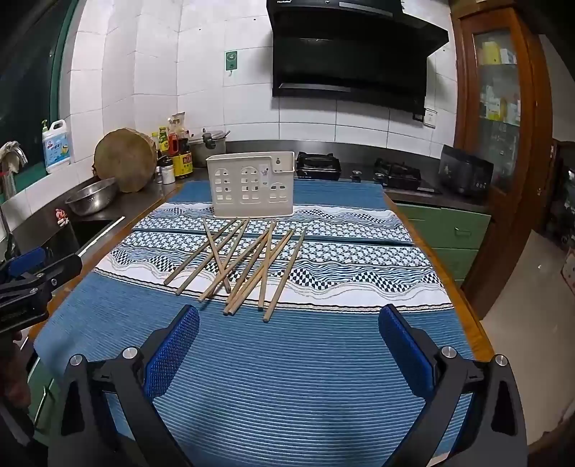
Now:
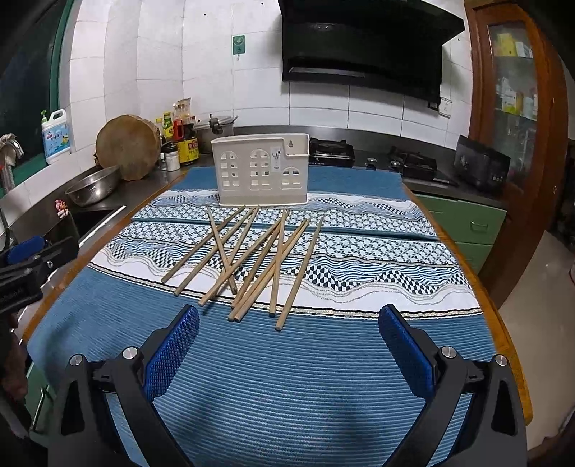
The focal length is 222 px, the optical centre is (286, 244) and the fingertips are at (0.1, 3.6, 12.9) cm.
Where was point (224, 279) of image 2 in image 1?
[219, 280]
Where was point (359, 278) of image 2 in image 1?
[337, 279]
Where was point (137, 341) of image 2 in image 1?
[140, 338]
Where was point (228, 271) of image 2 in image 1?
[223, 273]
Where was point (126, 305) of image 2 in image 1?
[130, 304]
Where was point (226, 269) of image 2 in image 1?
[221, 273]
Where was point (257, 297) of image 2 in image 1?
[248, 295]
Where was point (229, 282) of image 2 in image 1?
[224, 283]
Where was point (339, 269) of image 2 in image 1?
[319, 272]
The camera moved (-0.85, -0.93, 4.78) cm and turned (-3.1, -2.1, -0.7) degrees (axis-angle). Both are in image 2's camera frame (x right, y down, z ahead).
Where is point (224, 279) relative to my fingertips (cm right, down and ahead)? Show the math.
Same point in image 1: (219, 280)
Lens distortion: small
Without the rotation = (219, 280) rotated by (3.1, 2.1, 0.7) degrees = (228, 267)
Parallax in y = 267 - 279 = -12 px
Pixels from centre = 267 - 244 = 23 px
Depth = (focal length * move down - pixels from centre * move ahead) / parallax = (222 * (-0.93) - 23 * 4.78) / (-12) = (-206.46 - 109.94) / (-12) = -316.4 / (-12) = 26.4 cm
Right of the camera: about -7.6 cm
Down from the camera: about 4.3 cm
Offset = (right, down, depth) - fingertips = (-7.6, 4.3, 26.4) - (0.1, 3.6, 12.9) = (-7.7, 0.7, 13.5) cm
Between the fingers? no
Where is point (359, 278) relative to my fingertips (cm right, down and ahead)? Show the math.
Same point in image 1: (337, 279)
Lens distortion: too large to triangulate
Depth: about 28.4 cm
Right of the camera: about 9.8 cm
Down from the camera: about 4.6 cm
Offset = (right, down, depth) - fingertips = (9.8, 4.6, 28.4) - (0.1, 3.6, 12.9) = (9.7, 1.0, 15.5) cm
Between the fingers? no
